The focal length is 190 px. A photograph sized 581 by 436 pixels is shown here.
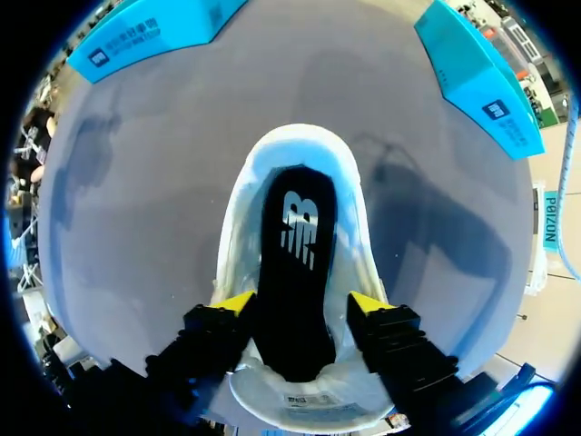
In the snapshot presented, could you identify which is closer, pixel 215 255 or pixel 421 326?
pixel 215 255

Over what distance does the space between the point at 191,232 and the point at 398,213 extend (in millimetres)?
230

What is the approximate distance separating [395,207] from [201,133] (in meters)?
0.236

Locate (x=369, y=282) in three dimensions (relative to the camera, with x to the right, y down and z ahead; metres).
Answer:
(0.039, 0.036, 0.106)

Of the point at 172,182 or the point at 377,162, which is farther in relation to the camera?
the point at 377,162

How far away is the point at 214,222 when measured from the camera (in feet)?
0.583

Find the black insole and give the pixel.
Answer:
(296, 262)

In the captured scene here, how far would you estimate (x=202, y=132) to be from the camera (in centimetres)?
17.4

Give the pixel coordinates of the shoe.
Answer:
[359, 228]

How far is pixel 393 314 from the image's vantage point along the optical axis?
0.072 metres

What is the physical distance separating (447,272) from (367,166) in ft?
0.651

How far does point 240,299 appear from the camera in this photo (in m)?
0.096

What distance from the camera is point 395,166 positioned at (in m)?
0.203

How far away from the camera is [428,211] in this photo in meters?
0.211

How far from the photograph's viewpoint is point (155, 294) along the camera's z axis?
16.7 centimetres

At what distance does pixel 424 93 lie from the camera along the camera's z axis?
0.700 feet

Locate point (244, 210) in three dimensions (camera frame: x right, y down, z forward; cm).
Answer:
(-3.3, -0.8, 10.6)

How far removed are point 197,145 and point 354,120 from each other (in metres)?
0.181

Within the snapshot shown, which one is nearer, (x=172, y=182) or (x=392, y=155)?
(x=172, y=182)
